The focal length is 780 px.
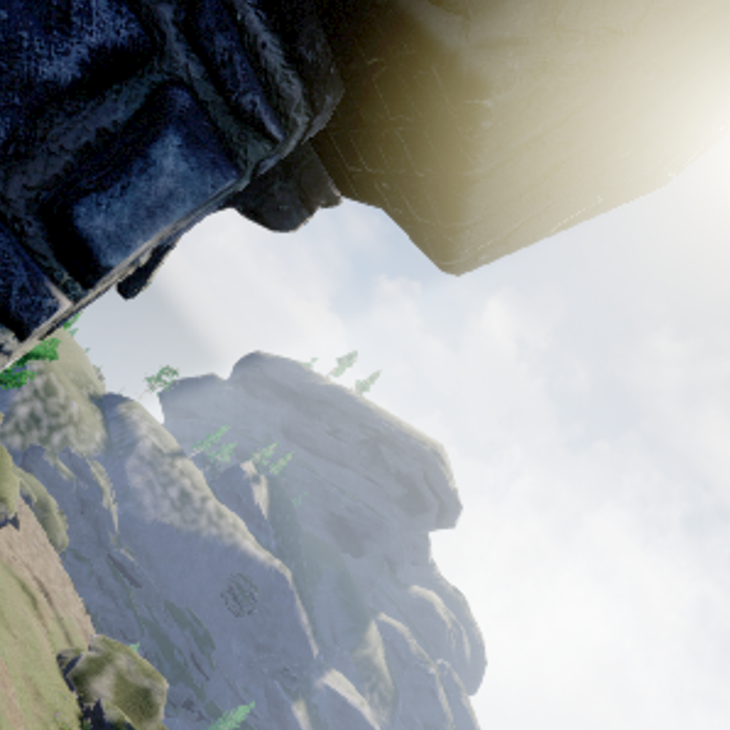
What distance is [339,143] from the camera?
2.32 metres

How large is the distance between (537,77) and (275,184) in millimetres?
1348

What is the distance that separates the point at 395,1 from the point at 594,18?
376mm

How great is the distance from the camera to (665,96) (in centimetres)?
184

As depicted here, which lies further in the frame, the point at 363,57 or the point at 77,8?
the point at 363,57

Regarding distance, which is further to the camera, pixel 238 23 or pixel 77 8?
pixel 238 23

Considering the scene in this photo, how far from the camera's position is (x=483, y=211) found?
77.7 inches

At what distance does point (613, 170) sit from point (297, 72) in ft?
2.79

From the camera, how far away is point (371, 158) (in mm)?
2180

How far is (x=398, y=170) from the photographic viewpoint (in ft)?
6.81

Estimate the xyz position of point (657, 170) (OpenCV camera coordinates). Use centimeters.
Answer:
(79, -53, 224)

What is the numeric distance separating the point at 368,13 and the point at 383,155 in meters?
0.49

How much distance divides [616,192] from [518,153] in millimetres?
606

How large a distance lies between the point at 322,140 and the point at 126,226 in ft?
2.66

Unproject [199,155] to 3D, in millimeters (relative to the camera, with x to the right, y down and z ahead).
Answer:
(-408, -507, 1864)

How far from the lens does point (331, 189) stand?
9.16 feet

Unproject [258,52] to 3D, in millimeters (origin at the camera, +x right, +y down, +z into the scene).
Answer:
(-256, -725, 1804)

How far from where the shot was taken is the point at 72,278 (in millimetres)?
1841

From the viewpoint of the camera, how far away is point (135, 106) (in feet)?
5.56

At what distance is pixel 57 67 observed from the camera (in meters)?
1.60
